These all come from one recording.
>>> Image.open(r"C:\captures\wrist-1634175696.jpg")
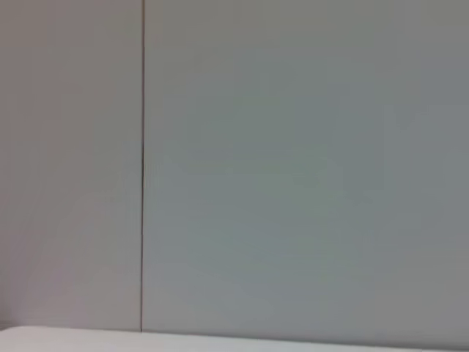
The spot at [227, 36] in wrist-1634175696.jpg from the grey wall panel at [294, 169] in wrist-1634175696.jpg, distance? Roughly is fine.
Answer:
164 mm
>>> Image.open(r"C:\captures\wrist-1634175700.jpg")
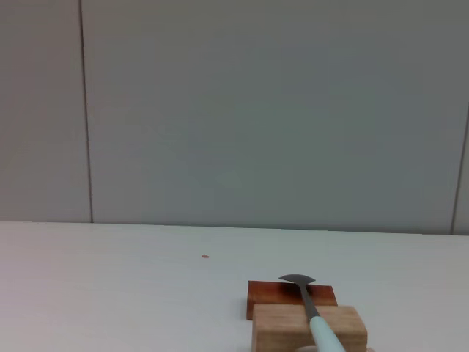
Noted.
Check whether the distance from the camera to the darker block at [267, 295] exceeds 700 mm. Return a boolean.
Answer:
False
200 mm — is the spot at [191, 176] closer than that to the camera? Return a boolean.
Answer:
False
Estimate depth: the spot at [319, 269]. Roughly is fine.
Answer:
390 mm
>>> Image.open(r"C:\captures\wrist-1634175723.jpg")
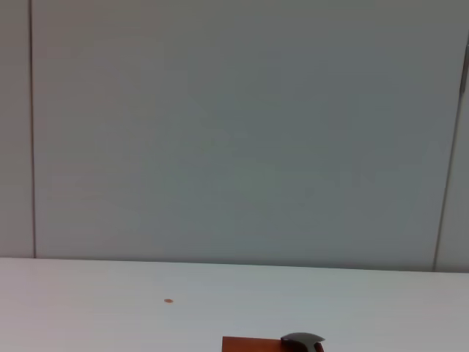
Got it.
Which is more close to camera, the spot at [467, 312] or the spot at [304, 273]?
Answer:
The spot at [467, 312]
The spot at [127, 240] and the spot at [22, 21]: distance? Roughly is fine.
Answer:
217 mm
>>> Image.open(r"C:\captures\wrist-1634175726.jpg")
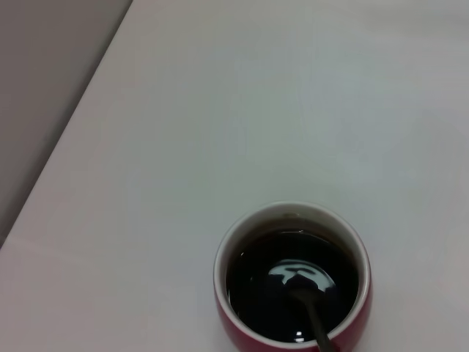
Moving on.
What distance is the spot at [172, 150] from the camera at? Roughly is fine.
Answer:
381 mm
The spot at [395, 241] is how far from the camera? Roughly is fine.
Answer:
320 mm
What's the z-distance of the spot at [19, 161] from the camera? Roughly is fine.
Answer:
370 mm
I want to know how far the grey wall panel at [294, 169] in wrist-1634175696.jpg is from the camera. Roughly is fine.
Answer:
498 mm
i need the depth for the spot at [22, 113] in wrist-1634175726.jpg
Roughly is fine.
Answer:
361 mm
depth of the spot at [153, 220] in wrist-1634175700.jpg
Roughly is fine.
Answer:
502 mm
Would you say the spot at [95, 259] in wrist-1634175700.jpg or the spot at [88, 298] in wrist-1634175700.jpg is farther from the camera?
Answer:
The spot at [95, 259] in wrist-1634175700.jpg
